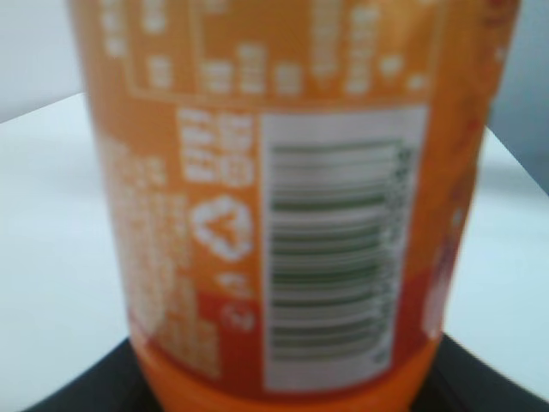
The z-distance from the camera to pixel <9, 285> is 23.8cm.
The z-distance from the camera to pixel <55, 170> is 35.7cm.
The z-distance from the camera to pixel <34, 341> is 20.7cm.
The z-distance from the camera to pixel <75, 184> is 34.0cm.
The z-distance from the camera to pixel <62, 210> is 30.7cm.
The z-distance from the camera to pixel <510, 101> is 53.0cm.
